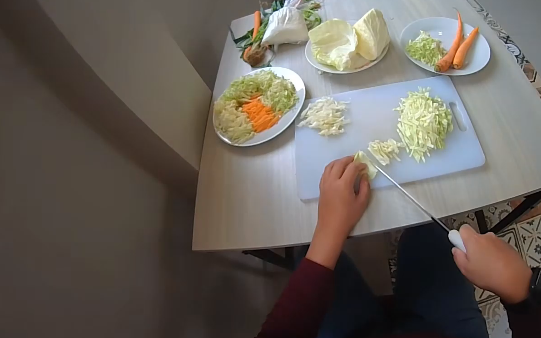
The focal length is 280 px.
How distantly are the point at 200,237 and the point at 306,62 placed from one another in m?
0.482

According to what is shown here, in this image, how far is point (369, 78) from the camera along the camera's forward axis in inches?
23.03

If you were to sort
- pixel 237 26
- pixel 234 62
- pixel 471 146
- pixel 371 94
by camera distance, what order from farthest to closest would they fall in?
pixel 237 26 > pixel 234 62 > pixel 371 94 > pixel 471 146

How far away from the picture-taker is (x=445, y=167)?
417 mm

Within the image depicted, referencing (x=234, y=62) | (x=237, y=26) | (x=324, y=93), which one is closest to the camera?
(x=324, y=93)

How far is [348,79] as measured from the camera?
599 millimetres

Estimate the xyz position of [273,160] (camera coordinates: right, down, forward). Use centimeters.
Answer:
(0.6, -1.6, 56.6)

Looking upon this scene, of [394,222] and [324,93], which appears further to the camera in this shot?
[324,93]

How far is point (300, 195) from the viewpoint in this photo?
507mm

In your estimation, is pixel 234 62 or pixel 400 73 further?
pixel 234 62

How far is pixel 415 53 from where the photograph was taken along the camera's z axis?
522mm

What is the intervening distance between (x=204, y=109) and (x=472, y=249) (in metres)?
0.662

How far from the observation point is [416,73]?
534 mm

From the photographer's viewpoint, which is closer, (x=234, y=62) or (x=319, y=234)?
(x=319, y=234)

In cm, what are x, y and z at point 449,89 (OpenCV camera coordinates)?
(36.5, -16.2, 47.4)

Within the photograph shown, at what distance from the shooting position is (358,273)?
612 mm

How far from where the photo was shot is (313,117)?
0.552 metres

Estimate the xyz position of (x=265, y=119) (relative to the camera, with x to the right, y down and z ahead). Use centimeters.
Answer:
(-1.2, -10.6, 59.7)

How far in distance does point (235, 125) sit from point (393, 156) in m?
0.333

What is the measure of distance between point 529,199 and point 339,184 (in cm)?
52.7

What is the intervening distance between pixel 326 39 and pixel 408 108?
0.287 metres

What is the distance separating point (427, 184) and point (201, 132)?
20.69 inches

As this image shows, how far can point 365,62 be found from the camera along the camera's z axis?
23.42 inches
